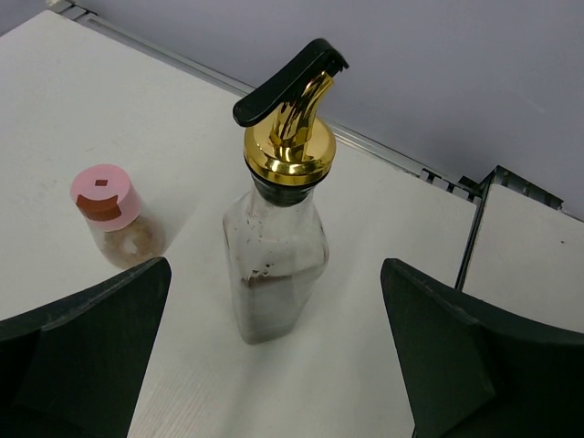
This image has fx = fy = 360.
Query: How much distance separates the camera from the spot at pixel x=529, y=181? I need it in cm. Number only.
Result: 47.2
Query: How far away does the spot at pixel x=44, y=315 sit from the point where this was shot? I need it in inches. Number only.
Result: 3.4
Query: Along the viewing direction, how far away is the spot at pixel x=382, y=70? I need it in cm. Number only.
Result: 45.4
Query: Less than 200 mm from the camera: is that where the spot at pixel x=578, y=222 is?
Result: no
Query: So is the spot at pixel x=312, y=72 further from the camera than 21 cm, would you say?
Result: no
